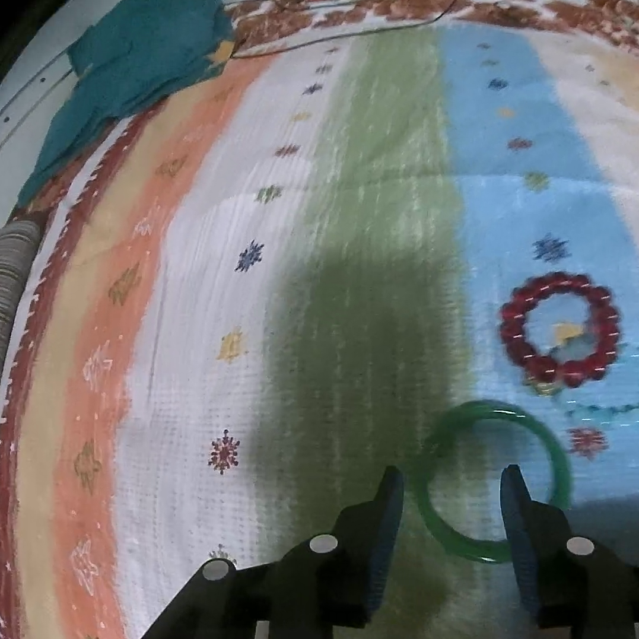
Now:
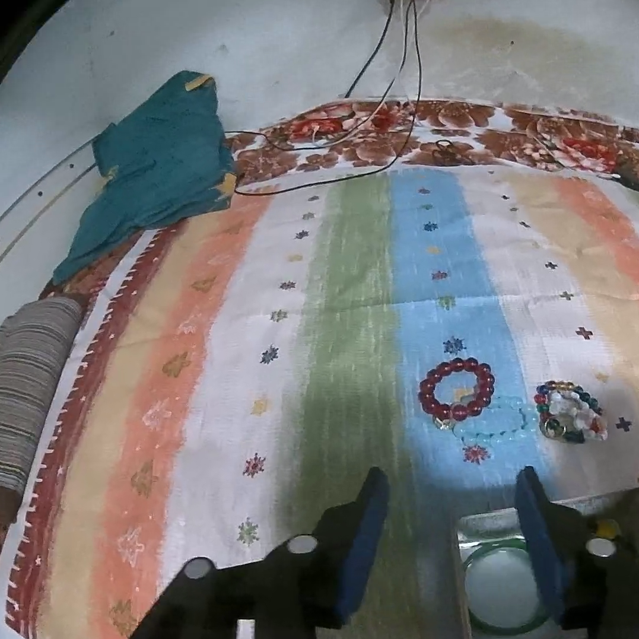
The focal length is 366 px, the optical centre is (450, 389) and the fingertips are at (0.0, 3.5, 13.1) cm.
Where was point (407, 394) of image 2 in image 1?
[480, 331]
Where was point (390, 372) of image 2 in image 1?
[450, 290]
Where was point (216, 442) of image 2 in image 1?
[169, 410]
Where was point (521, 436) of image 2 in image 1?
out of view
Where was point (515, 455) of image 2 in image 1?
out of view
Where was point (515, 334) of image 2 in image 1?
out of view
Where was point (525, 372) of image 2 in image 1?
out of view
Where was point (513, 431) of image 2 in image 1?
out of view
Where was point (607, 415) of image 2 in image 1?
out of view
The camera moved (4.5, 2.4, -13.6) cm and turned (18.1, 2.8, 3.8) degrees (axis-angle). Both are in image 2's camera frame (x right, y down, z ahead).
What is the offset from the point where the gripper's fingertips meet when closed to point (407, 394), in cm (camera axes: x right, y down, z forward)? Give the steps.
Same point in image 1: (480, 331)
Lens distortion: small
Corrected for the turn = (480, 331) rotated by (-18.1, -2.8, -3.8) degrees = (462, 446)
Disparity in x = 462 − 407 = 55 px
Pixels from centre = 462 − 450 = 12 px
Depth = (focal length × move right − pixels from centre × move ahead) ÷ disparity = (366 × 4.5 − 12 × (-13.6)) ÷ 55 = (1647 − (-163.2)) ÷ 55 = 1810.2 ÷ 55 = 32.9 cm
Right of the camera = (x − centre x) × depth ÷ focal length = (407 − 450) × 32.9 ÷ 366 = -3.9 cm
Down from the camera = (y − centre y) × depth ÷ focal length = (394 − 389) × 32.9 ÷ 366 = 0.4 cm
Offset = (right, down, depth) − fingertips = (-3.9, 0.4, 32.9) − (0.0, 3.5, 13.1) = (-3.9, -3.1, 19.8) cm
Between the fingers? no
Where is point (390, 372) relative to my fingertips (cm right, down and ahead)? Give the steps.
Same point in image 1: (450, 290)
Lens distortion: small
Corrected for the turn = (450, 290) rotated by (-18.1, -2.8, -3.8) degrees = (430, 409)
Disparity in x = 430 − 390 = 40 px
Pixels from centre = 430 − 450 = -20 px
Depth = (focal length × move right − pixels from centre × move ahead) ÷ disparity = (366 × 4.5 − (-20) × (-13.6)) ÷ 40 = (1647 − 272) ÷ 40 = 1375 ÷ 40 = 34.4 cm
Right of the camera = (x − centre x) × depth ÷ focal length = (390 − 450) × 34.4 ÷ 366 = -5.6 cm
Down from the camera = (y − centre y) × depth ÷ focal length = (372 − 389) × 34.4 ÷ 366 = -1.6 cm
Offset = (right, down, depth) − fingertips = (-5.6, -1.6, 34.4) − (0.0, 3.5, 13.1) = (-5.6, -5.1, 21.3) cm
Between the fingers? no
